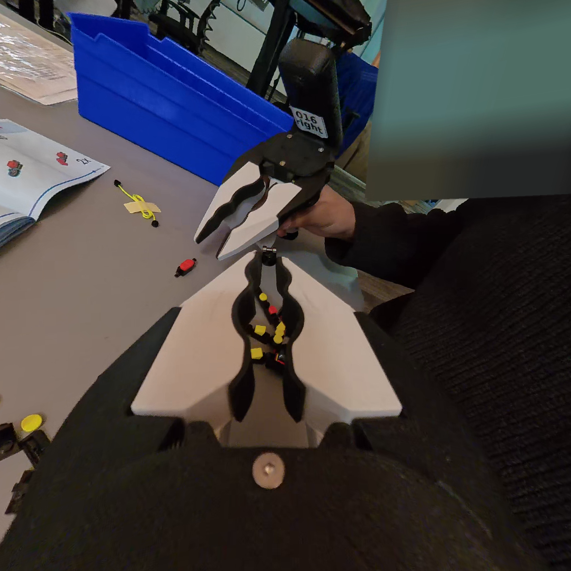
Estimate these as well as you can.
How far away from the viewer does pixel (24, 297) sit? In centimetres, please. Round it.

Approximately 17 centimetres.

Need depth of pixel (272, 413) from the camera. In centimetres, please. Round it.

21 centimetres, roughly.

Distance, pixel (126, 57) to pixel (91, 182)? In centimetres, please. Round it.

About 15 centimetres, straight-line.

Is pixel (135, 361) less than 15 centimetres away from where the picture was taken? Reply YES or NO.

YES

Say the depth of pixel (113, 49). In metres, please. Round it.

The depth is 0.29 metres.

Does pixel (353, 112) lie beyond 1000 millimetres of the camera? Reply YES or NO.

YES

